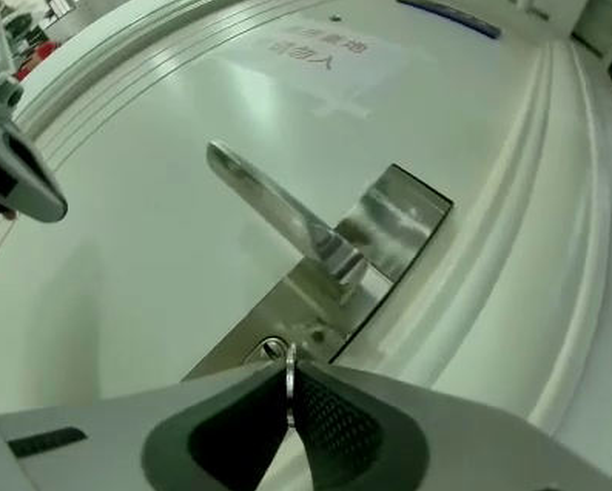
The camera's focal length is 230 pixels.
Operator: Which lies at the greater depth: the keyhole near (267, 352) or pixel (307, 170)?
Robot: pixel (307, 170)
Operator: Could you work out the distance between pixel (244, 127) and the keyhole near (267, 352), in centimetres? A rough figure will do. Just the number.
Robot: 25
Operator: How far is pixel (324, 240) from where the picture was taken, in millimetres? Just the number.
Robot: 128
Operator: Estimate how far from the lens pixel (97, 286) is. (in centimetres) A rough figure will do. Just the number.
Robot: 19
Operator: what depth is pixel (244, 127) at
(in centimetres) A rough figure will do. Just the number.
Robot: 26
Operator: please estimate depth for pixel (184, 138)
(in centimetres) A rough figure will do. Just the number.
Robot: 27
